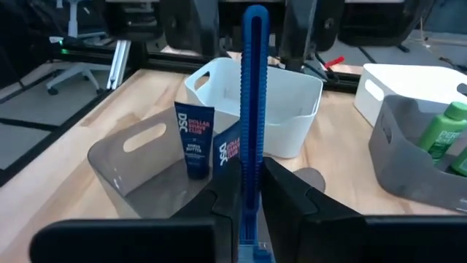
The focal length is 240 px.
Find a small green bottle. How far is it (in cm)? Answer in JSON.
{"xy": [448, 124], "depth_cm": 30.4}
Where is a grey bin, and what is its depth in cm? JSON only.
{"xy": [419, 181], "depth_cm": 27.9}
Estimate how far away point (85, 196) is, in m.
0.277
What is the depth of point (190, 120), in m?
0.261
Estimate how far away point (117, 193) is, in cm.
19.0
